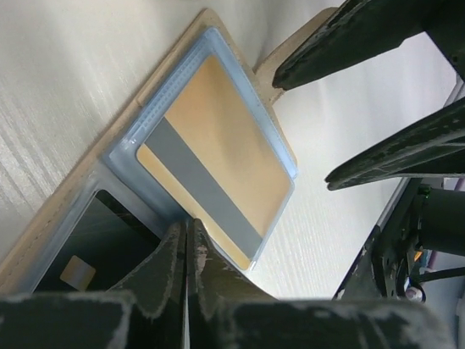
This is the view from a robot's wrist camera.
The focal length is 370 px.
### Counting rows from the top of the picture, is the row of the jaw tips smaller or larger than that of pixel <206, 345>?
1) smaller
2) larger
1)

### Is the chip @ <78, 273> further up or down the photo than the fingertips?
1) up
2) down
2)

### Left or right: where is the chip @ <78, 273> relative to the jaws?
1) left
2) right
1)

